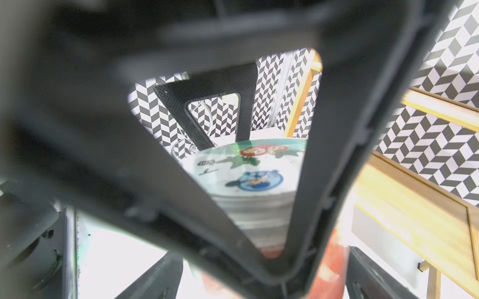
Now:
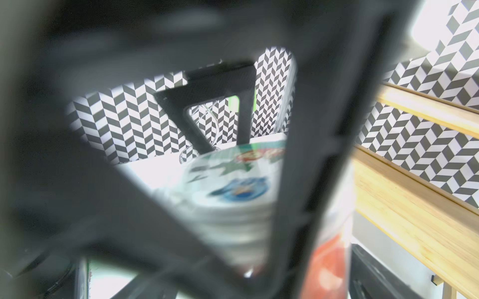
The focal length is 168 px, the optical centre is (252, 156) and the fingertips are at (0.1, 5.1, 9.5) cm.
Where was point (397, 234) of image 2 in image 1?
[389, 222]
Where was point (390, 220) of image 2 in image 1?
[382, 209]
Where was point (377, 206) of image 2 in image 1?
[370, 196]
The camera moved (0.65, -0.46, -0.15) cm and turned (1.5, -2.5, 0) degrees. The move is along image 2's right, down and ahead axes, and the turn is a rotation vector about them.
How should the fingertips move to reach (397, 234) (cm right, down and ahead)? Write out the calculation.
Match in image 1: (389, 222)
Lens distortion: small
Without the rotation = (389, 222) rotated by (-1.5, 2.5, 0) degrees = (403, 230)
Parallax in x = 403 - 397 = 6 px, too small to triangulate
Depth ~ 21.7 cm
Right of the camera ~ 18.7 cm
Down from the camera ~ 9.4 cm
Offset = (right, down, depth) - fingertips = (18.7, 9.4, 21.7) - (0.1, 5.1, 9.5) = (18.6, 4.3, 12.2) cm
Would closing now pinch that exact spot? no
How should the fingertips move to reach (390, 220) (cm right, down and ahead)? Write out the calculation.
Match in image 1: (382, 209)
Lens distortion: small
Without the rotation = (382, 209) rotated by (-1.5, 2.5, 0) degrees = (395, 216)
Parallax in x = 395 - 390 = 5 px, too small to triangulate
Depth ~ 23.7 cm
Right of the camera ~ 19.4 cm
Down from the camera ~ 8.4 cm
Offset = (right, down, depth) - fingertips = (19.4, 8.4, 23.7) - (0.1, 5.1, 9.5) = (19.3, 3.3, 14.2) cm
Would closing now pinch that exact spot? no
